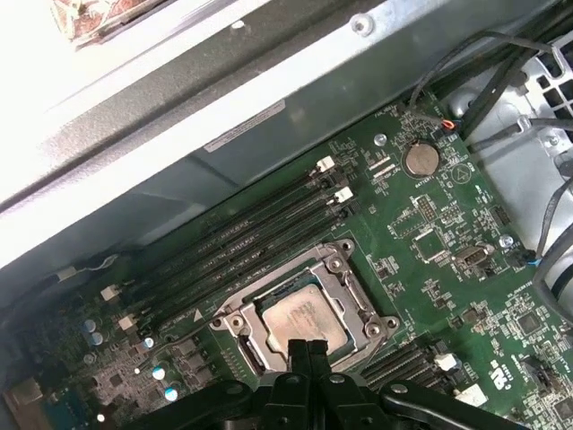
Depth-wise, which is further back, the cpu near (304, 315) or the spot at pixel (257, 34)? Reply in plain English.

Looking at the cpu near (304, 315) and the spot at pixel (257, 34), the one further back is the cpu near (304, 315).

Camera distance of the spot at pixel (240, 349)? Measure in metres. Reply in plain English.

The spot at pixel (240, 349) appears at a camera distance of 0.213 m.

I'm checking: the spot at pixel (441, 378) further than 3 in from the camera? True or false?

true

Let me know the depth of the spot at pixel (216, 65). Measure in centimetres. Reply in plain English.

From the lens, the spot at pixel (216, 65) is about 7.3 cm away.

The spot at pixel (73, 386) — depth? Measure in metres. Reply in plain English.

From the lens, the spot at pixel (73, 386) is about 0.222 m away.

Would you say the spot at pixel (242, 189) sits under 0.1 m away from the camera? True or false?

false

